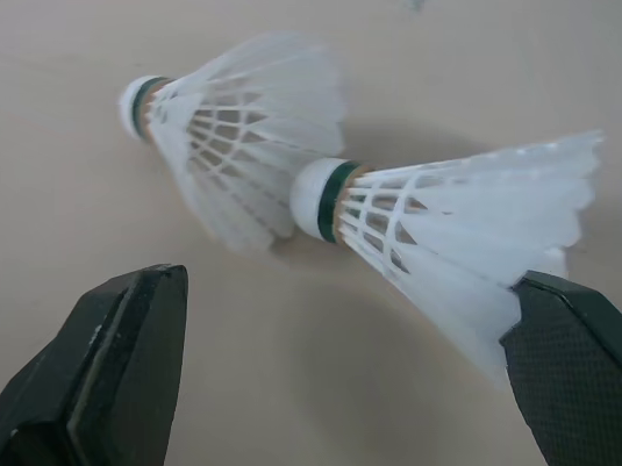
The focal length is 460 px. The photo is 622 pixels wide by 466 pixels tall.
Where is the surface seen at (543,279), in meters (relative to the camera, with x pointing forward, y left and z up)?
(0.083, -0.042, -0.008)

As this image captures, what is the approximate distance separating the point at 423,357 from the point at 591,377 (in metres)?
0.044

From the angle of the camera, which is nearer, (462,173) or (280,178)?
(462,173)

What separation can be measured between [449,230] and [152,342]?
0.205 feet

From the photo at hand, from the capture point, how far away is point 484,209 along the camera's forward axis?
0.309 feet

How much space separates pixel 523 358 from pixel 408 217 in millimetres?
37

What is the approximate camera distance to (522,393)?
8.5cm

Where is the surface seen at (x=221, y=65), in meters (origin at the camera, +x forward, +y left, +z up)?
(0.140, 0.028, 0.052)

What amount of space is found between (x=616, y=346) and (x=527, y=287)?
0.066 feet

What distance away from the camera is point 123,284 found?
75 millimetres

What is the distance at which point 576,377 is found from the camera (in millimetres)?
71

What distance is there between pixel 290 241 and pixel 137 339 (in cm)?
7.8

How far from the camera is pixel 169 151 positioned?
13.9cm

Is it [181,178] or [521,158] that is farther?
[181,178]

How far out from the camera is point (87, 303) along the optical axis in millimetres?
69

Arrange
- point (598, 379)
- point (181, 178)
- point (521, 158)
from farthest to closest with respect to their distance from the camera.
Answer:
1. point (181, 178)
2. point (521, 158)
3. point (598, 379)

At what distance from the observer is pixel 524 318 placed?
0.280 feet

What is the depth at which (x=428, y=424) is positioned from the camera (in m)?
0.095

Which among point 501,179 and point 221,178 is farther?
point 221,178

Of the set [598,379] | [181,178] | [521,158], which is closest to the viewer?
[598,379]

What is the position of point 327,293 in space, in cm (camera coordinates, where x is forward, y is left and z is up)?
(12.8, -0.4, -1.7)

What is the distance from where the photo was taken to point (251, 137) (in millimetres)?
137
